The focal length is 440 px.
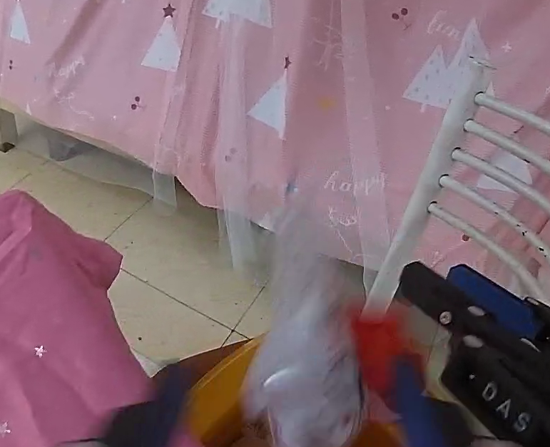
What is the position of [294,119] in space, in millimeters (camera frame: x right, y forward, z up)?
(43, 939, 228)

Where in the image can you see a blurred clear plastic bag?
(312, 380)

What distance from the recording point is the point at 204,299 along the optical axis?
3.811ft

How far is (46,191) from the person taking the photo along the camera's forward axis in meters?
1.401

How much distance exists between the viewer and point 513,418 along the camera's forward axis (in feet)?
0.377

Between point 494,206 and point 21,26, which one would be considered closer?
point 494,206

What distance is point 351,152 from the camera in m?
0.941

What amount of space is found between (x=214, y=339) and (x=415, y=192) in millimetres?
744

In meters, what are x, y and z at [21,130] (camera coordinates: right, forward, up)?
(-1.074, 1.612, 0.415)

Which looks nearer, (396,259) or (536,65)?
(396,259)

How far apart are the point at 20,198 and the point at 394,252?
42.4 centimetres

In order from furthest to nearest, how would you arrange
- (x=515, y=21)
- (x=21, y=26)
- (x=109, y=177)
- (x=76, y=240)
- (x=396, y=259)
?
1. (x=109, y=177)
2. (x=21, y=26)
3. (x=515, y=21)
4. (x=396, y=259)
5. (x=76, y=240)

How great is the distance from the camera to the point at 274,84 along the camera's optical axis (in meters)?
0.928

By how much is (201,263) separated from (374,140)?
614 mm

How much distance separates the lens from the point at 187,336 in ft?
3.518

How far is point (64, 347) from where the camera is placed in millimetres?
216

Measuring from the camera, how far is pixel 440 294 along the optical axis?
6.78 inches

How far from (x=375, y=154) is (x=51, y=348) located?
32.69 inches
